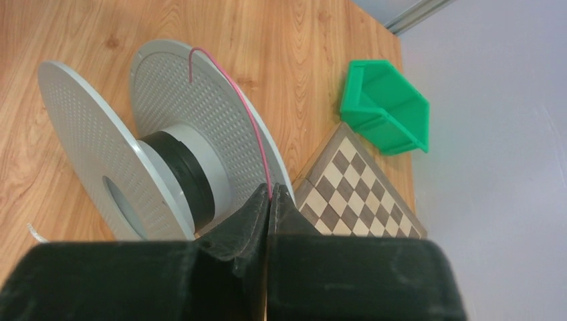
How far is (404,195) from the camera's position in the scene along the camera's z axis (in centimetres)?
58.4

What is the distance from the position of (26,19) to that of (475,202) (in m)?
0.67

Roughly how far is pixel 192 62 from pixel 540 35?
625 mm

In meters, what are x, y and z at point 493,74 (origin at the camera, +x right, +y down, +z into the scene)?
(0.407, -0.161, 0.542)

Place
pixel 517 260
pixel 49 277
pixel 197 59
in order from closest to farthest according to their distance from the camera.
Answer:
pixel 49 277 < pixel 197 59 < pixel 517 260

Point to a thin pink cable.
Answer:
(247, 108)

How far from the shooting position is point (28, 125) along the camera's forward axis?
0.25m

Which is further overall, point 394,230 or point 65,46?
point 394,230

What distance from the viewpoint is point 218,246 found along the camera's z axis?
0.07 metres

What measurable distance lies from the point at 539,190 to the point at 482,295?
193 millimetres

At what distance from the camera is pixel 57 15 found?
0.29 metres

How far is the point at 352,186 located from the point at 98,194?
0.35m

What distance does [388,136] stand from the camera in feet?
1.68

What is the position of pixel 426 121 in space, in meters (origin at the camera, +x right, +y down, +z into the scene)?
(0.278, -0.072, 0.546)

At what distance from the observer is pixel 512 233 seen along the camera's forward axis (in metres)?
0.46

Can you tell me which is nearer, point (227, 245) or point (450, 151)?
point (227, 245)

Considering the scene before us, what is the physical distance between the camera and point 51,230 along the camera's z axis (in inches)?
9.68

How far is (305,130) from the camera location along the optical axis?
1.504 ft
